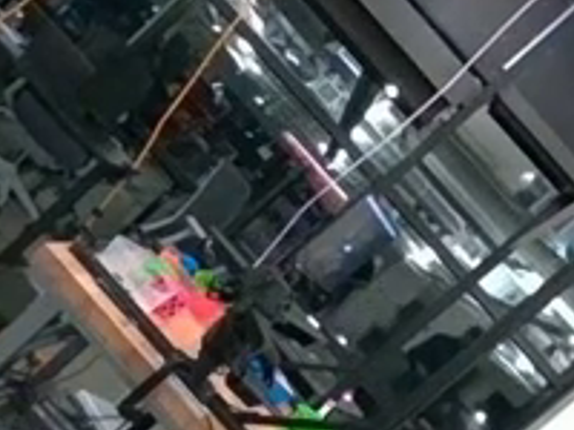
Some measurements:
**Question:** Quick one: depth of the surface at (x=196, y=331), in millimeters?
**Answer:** 2180 mm

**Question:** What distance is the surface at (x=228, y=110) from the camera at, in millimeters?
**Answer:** 4522 mm

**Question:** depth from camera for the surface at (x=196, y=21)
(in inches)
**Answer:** 178.7 in

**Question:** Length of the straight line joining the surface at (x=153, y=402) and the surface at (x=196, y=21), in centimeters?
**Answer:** 298.9 cm

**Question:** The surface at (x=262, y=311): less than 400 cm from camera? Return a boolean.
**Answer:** true

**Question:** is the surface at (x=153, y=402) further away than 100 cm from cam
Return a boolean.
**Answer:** true

